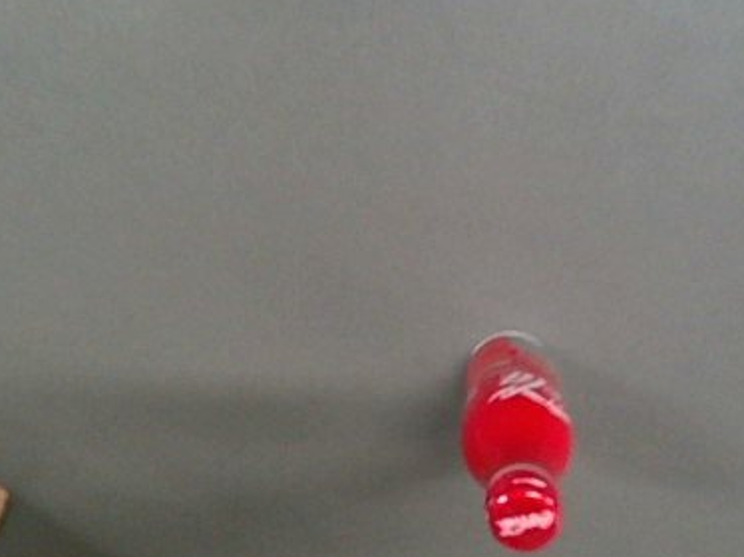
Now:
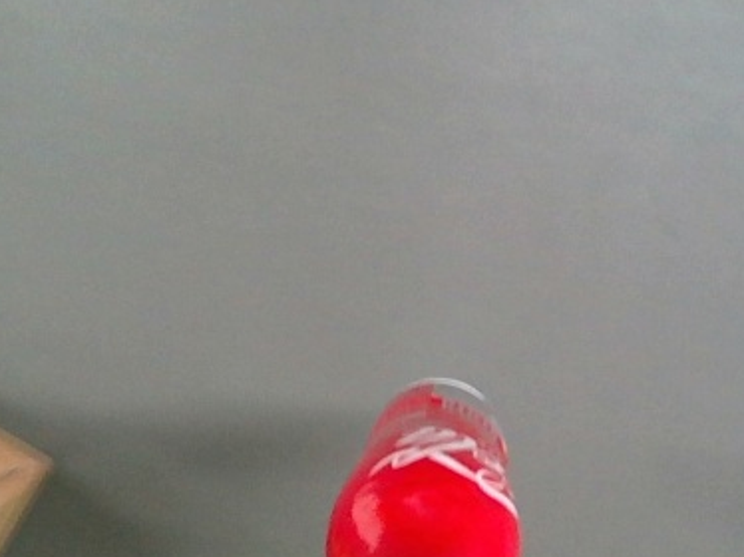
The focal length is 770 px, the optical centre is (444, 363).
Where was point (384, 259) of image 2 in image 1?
[375, 194]
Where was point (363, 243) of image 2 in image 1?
[344, 176]
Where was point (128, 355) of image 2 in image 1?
[72, 353]
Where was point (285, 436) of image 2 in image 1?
[278, 436]
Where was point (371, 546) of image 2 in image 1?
moved
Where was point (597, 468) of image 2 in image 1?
[685, 441]
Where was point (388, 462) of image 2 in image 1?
moved
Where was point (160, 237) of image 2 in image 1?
[87, 199]
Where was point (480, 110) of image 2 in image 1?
out of view
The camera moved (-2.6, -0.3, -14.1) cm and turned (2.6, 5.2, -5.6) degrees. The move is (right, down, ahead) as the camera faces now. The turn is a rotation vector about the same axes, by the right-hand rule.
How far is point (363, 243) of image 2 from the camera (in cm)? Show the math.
Same point in image 1: (344, 176)
Lens distortion: small
With the camera's turn undone = (344, 176) rotated by (-2.6, -5.2, 5.6) degrees = (291, 198)
Disparity in x = 291 - 363 = -72 px
Pixels from centre = 291 - 444 = -153 px
Depth = (focal length * move right - pixels from centre * move ahead) / disparity = (770 * (-2.6) - (-153) * (-14.1)) / (-72) = (-2002 - 2157.3) / (-72) = -4159.3 / (-72) = 57.8 cm
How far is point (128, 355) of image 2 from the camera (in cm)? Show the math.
Same point in image 1: (72, 353)
Lens distortion: small
With the camera's turn undone = (72, 353) rotated by (-2.6, -5.2, 5.6) degrees = (-17, 347)
Disparity in x = -17 - 128 = -145 px
Pixels from centre = -17 - 444 = -461 px
Depth = (focal length * move right - pixels from centre * move ahead) / disparity = (770 * (-2.6) - (-461) * (-14.1)) / (-145) = (-2002 - 6500.1) / (-145) = -8502.1 / (-145) = 58.6 cm
